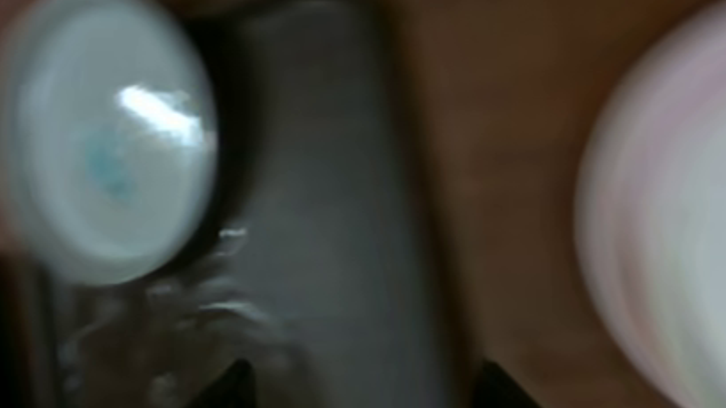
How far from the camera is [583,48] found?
10.36 inches

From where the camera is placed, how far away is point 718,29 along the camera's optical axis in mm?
239

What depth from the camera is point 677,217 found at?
24.7cm

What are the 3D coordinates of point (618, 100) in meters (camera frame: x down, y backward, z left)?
(-0.047, -0.257, -0.115)

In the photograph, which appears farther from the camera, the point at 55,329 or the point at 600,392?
the point at 55,329

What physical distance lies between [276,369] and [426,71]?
0.620 ft

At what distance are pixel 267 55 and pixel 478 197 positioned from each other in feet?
0.495

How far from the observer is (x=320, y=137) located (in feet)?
1.060

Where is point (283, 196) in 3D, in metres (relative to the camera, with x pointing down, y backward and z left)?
(-0.005, -0.334, 0.046)

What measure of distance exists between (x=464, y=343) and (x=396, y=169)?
94 millimetres

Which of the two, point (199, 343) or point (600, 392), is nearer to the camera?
point (600, 392)

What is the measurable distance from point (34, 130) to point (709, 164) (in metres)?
0.414

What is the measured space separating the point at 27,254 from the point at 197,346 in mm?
173

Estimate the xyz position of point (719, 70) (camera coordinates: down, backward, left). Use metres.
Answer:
(-0.057, -0.239, -0.151)

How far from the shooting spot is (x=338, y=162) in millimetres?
318

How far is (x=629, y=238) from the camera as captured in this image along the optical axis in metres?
0.256

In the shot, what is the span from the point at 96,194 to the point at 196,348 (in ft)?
0.420

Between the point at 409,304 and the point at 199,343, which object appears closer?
the point at 409,304

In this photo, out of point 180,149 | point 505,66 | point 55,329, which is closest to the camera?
point 505,66

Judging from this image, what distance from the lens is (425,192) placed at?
0.297 m

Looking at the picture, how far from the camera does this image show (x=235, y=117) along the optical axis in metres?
0.348

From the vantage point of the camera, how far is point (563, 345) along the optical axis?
27.0 centimetres

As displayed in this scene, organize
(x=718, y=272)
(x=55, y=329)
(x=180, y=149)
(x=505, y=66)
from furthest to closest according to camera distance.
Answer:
1. (x=55, y=329)
2. (x=180, y=149)
3. (x=505, y=66)
4. (x=718, y=272)
